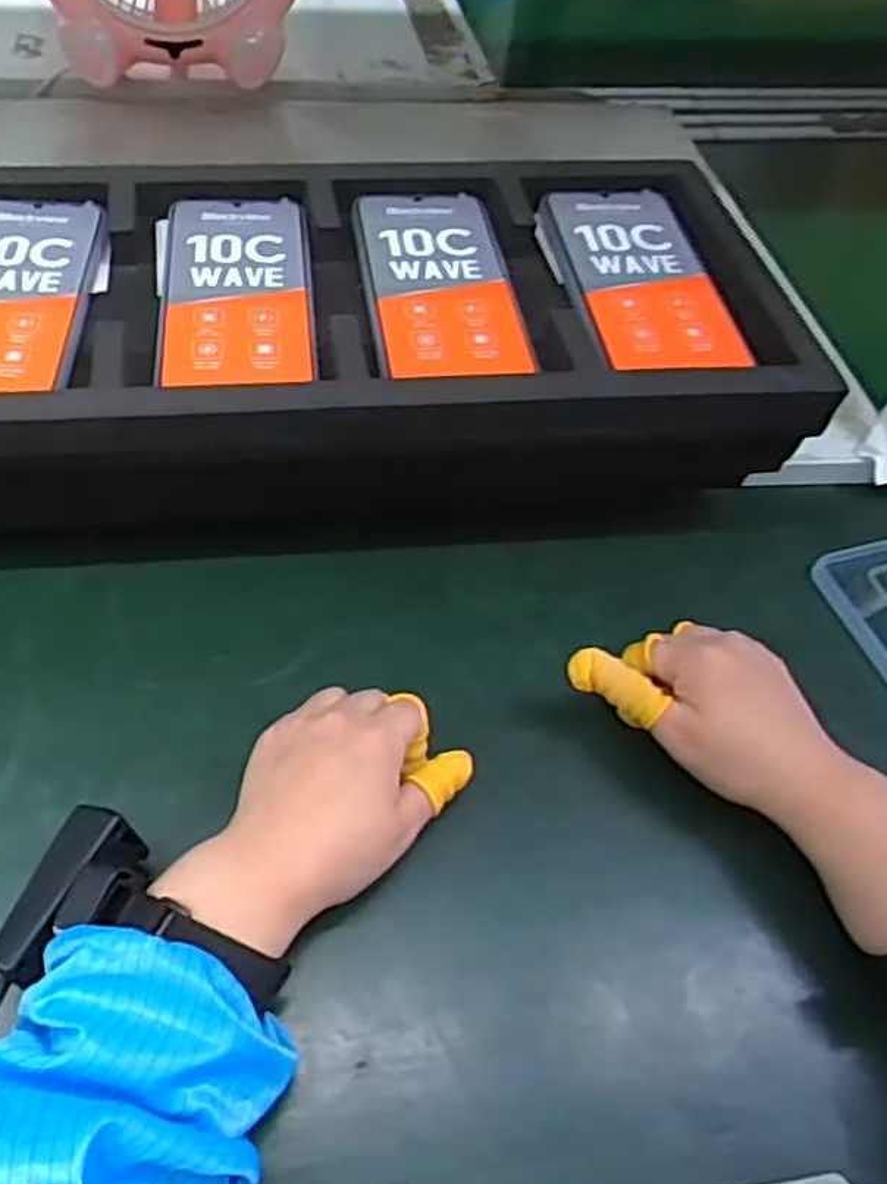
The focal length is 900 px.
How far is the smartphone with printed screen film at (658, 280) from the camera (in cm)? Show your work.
Opposite edges: (542, 200), (754, 365)
Real size: about 14.9 cm
Apparent size = sqrt((754 - 542)^2 + (365 - 200)^2) = 269 px
Depth = focal length * real size / apparent size = 900 * 14.9 / 269 = 49.9 cm
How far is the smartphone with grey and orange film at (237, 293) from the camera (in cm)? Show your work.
Opposite edges: (235, 200), (235, 387)
Real size: about 10.0 cm
Apparent size = 387 - 200 = 187 px
Depth = focal length * real size / apparent size = 900 * 10.0 / 187 = 48.1 cm
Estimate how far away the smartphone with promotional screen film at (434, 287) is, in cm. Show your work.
Opposite edges: (444, 196), (444, 378)
Real size: about 9.9 cm
Apparent size = 378 - 196 = 182 px
Depth = focal length * real size / apparent size = 900 * 9.9 / 182 = 49.0 cm
